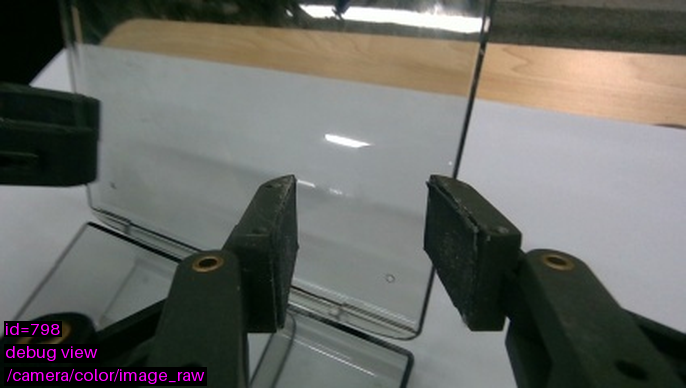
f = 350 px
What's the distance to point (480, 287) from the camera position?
~0.073 m
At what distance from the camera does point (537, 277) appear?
~0.062 m
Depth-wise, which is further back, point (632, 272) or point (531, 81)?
point (531, 81)
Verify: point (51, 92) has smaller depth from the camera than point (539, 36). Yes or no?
yes
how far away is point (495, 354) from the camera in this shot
~0.156 m
